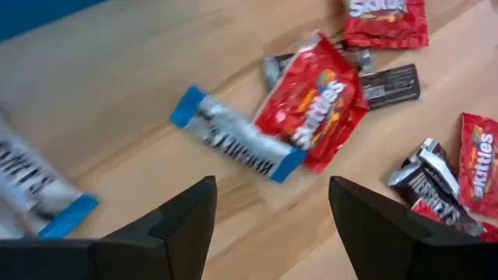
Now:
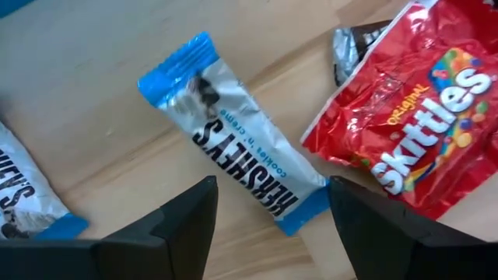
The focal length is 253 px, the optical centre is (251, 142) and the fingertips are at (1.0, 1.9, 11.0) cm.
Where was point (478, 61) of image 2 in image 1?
[338, 76]
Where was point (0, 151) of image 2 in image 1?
[18, 150]
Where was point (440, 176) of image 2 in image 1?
[327, 138]
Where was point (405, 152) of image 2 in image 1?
[309, 125]
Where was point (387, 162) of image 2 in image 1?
[301, 132]
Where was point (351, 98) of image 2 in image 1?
[278, 98]
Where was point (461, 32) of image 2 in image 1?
[329, 61]
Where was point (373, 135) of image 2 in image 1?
[291, 118]
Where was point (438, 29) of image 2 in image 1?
[318, 60]
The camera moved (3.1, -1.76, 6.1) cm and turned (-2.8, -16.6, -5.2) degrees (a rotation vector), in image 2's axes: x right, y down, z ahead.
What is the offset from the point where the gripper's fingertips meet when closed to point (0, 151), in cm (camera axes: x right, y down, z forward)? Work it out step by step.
Same point in image 1: (18, 150)
Lens distortion: small
Without the rotation = (18, 150) rotated by (2.8, 16.6, 5.2) degrees = (128, 123)
Shift in x = 128 - 0 = 128 px
Pixels from centre = 128 - 251 = -123 px
Depth = (focal length * move right - pixels from centre * move ahead) / shift = (253 * 3.1 - (-123) * 6.1) / 128 = (784.3 - (-750.3)) / 128 = 1534.6 / 128 = 12.0 cm
Right of the camera = (x - centre x) * depth / focal length = (0 - 251) * 12.0 / 253 = -11.9 cm
Down from the camera = (y - centre y) * depth / focal length = (151 - 142) * 12.0 / 253 = 0.4 cm
From the fingertips = (right, down, depth) - fingertips = (-11.9, 0.4, 12.0) - (1.0, 1.9, 11.0) = (-12.9, -1.5, 1.0) cm
Between the fingers? no
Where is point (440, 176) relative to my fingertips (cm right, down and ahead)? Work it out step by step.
Same point in image 1: (327, 138)
Lens distortion: small
Without the rotation = (327, 138) rotated by (2.8, 16.6, 5.2) degrees = (418, 136)
Shift in y = 136 - 176 = -40 px
Pixels from centre = 136 - 142 = -6 px
Depth = (focal length * move down - pixels from centre * move ahead) / shift = (253 * (-1.76) - (-6) * 6.1) / (-40) = (-445.28 - (-36.6)) / (-40) = -408.68 / (-40) = 10.2 cm
Right of the camera = (x - centre x) * depth / focal length = (440 - 251) * 10.2 / 253 = 7.6 cm
Down from the camera = (y - centre y) * depth / focal length = (176 - 142) * 10.2 / 253 = 1.4 cm
From the fingertips = (right, down, depth) - fingertips = (7.6, 1.4, 10.2) - (1.0, 1.9, 11.0) = (6.6, -0.5, -0.8) cm
Between the fingers? no
